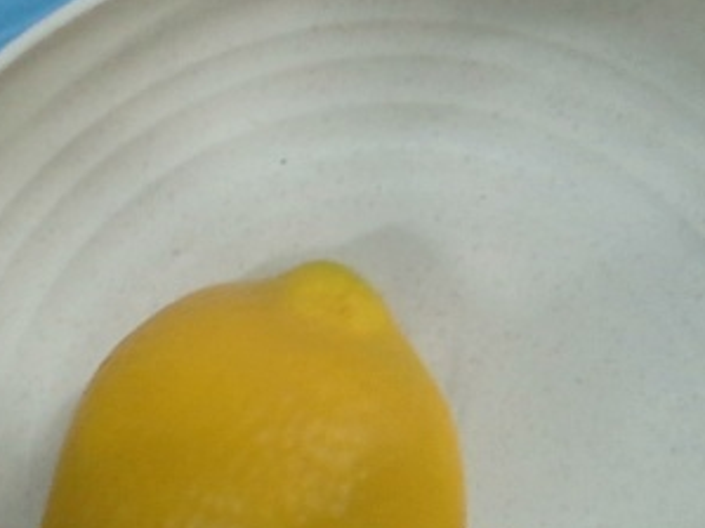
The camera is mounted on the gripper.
When you look at this picture and think about how far things are from the camera, which would you say is nearer, the spot at <361, 418> or the spot at <491, 104>? -> the spot at <361, 418>
What is the distance between the camera and the spot at <371, 62>? -> 164 millimetres
distance camera the spot at <48, 361> -> 171 millimetres
Distance between the spot at <458, 177> and the spot at <491, 104> please -> 15 millimetres
At what distance from the camera does the spot at <45, 321> appear? -> 169 millimetres
distance camera the spot at <630, 246> -> 174 millimetres
Find the distance between the spot at <458, 177> and the camera. -> 172 millimetres
Compute the norm of the vector from the spot at <371, 62> to the spot at <361, 418>. -> 65 millimetres
